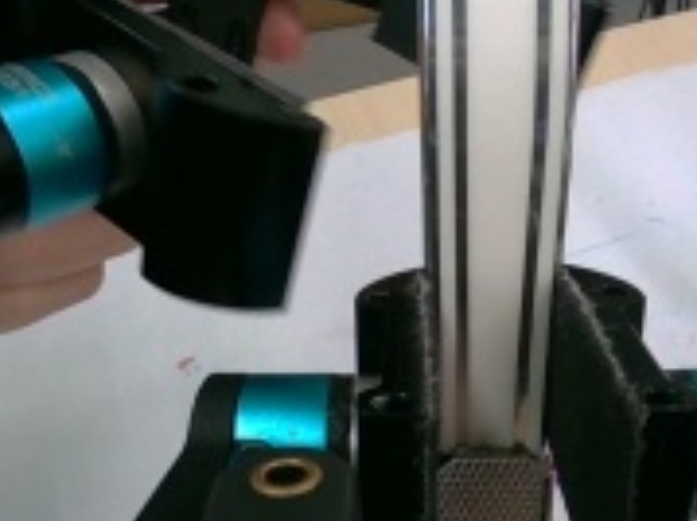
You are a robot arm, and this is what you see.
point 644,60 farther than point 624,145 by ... 9.6cm
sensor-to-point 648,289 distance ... 39.2cm
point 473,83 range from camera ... 8.2cm
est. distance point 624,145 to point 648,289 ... 11.8cm
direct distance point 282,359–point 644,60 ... 35.1cm
